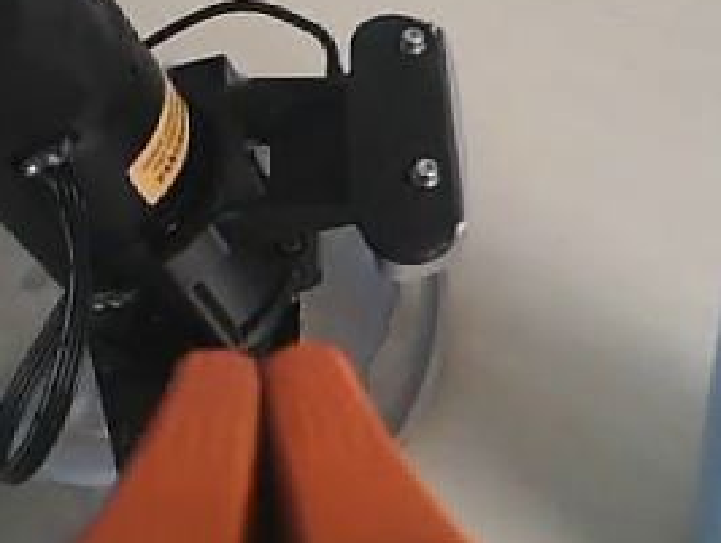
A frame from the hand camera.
Of the surface at (103, 303) and the surface at (546, 106), the more distant from the viewpoint is the surface at (546, 106).
The surface at (714, 428) has a depth from the camera of 14.0 in.
The camera sees the surface at (544, 538) at a depth of 16.9 in.
Between the surface at (395, 244) and the surface at (546, 174), the nearer to the camera turns out to be the surface at (395, 244).
Judging by eye, the surface at (471, 309) is 19.3 in from the camera.
